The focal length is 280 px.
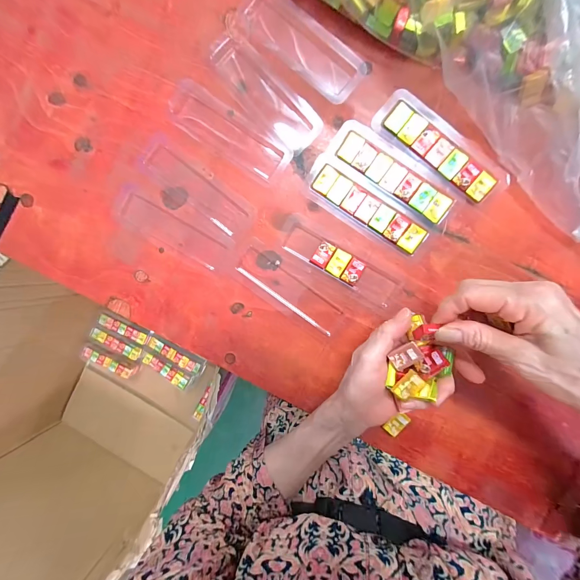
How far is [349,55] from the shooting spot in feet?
0.908

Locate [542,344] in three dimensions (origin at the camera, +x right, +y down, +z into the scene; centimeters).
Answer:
(15.6, 3.3, 17.6)

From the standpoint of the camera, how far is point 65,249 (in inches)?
12.89

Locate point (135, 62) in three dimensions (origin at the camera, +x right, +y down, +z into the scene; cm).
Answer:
(-16.5, -24.3, 30.4)

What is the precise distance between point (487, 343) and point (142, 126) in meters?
0.384

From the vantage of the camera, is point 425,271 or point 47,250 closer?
point 425,271

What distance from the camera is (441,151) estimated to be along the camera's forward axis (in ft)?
0.897

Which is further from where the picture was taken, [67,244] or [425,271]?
[67,244]

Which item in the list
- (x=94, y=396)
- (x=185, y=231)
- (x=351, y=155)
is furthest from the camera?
(x=94, y=396)

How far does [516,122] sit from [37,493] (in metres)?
0.985

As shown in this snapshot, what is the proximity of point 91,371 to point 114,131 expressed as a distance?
655mm

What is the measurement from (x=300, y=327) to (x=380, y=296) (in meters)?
0.089

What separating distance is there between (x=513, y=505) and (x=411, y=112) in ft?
1.333

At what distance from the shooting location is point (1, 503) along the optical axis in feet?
1.796

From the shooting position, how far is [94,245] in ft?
1.062

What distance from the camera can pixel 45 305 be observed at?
1.742 feet

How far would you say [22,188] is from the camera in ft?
1.075

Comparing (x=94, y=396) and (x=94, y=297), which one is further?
(x=94, y=396)

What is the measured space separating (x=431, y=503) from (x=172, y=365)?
574 millimetres

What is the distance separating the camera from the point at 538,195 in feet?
0.888

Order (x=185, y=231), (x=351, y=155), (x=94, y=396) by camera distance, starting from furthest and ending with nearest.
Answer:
1. (x=94, y=396)
2. (x=185, y=231)
3. (x=351, y=155)

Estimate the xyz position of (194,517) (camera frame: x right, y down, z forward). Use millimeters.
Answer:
(-100, 236, 297)

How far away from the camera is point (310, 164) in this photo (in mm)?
289
